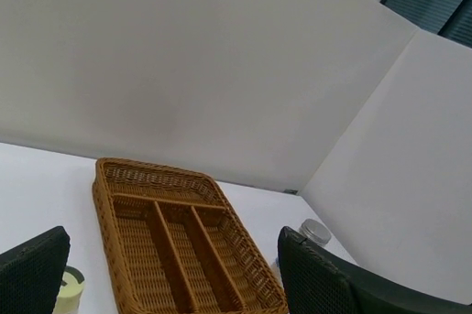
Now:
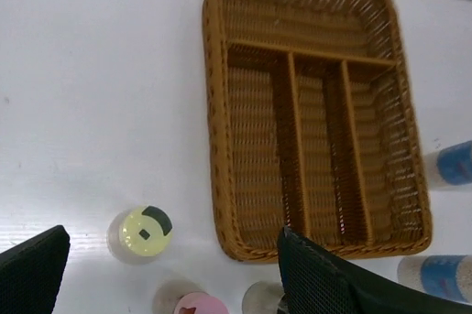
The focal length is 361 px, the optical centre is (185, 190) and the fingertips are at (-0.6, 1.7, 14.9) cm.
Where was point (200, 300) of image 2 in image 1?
out of view
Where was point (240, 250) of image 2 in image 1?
out of view
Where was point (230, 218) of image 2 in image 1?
[131, 292]
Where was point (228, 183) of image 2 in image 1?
[126, 271]
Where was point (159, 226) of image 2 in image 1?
[74, 278]
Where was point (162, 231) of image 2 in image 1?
[77, 281]
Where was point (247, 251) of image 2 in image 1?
out of view
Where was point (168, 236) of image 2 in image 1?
[81, 285]
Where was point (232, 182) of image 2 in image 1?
[129, 273]
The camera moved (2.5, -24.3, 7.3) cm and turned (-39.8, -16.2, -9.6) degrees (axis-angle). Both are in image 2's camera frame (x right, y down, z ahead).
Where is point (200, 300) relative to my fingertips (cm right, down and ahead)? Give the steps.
Same point in image 1: out of view, so can't triangulate
Depth ≈ 33.0 cm
Right of the camera = (x - centre x) · depth / focal length = (200 - 185) · 33.0 / 361 = 1.4 cm
Down from the camera = (y - centre y) · depth / focal length = (300 - 190) · 33.0 / 361 = 10.1 cm
Offset = (right, down, depth) - fingertips = (1.4, 10.1, 33.0) - (-0.6, 1.7, 14.9) = (2.0, 8.4, 18.1) cm
Would the fingertips close on that exact spot? no
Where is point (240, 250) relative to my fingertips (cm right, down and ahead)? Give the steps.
Same point in image 1: out of view, so can't triangulate
Depth ≈ 39.6 cm
Right of the camera = (x - centre x) · depth / focal length = (240 - 185) · 39.6 / 361 = 6.0 cm
Down from the camera = (y - centre y) · depth / focal length = (250 - 190) · 39.6 / 361 = 6.6 cm
Offset = (right, down, depth) - fingertips = (6.0, 6.6, 39.6) - (-0.6, 1.7, 14.9) = (6.6, 4.9, 24.7) cm
Would the fingertips close on that exact spot? no
